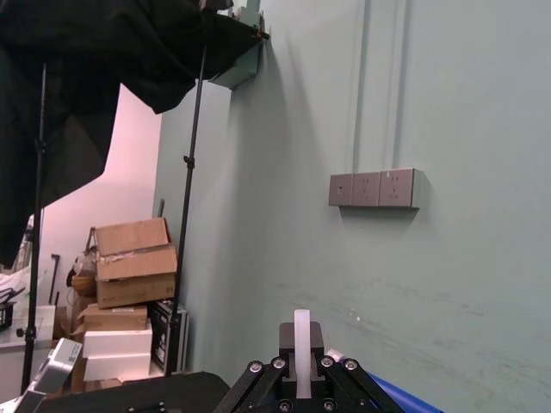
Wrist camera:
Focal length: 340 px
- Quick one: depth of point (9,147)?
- 1.007 m
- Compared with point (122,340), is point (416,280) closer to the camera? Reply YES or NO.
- YES
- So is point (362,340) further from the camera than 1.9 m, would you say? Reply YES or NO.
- NO
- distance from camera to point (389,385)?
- 0.351 m
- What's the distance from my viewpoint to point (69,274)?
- 2.182 m
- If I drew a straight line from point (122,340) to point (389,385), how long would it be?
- 1.574 m
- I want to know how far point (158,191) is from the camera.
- 2.467 m
